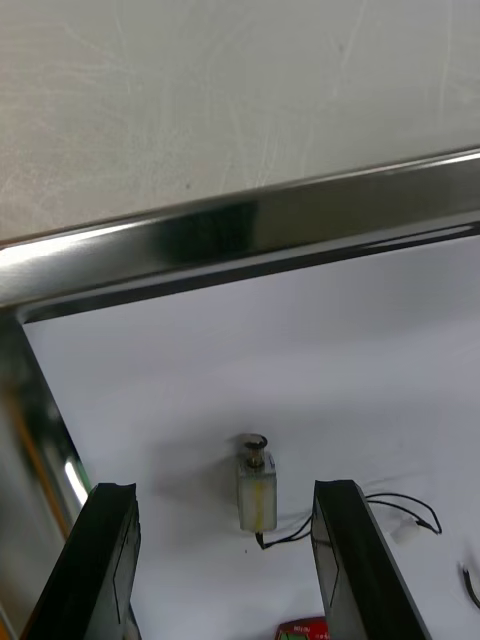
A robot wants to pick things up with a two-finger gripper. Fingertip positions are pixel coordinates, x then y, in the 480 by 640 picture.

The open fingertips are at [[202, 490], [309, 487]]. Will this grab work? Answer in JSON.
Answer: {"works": true}

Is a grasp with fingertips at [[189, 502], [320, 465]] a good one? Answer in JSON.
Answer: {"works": true}

